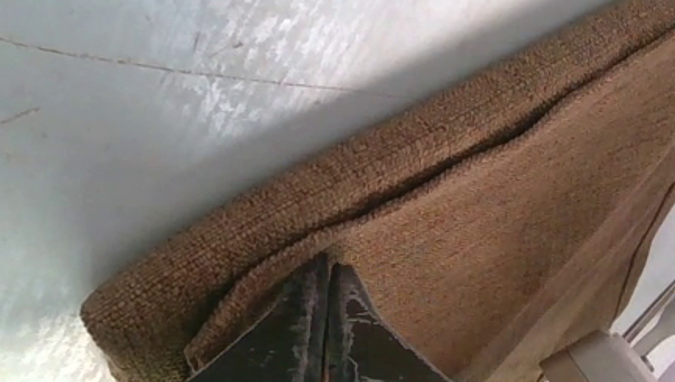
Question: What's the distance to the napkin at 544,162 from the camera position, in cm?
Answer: 16.9

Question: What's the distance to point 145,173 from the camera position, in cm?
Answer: 10.6

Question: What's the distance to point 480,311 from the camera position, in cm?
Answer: 20.9

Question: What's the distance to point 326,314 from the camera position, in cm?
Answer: 11.0

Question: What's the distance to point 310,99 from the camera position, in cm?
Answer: 12.0

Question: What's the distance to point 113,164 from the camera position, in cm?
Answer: 10.1

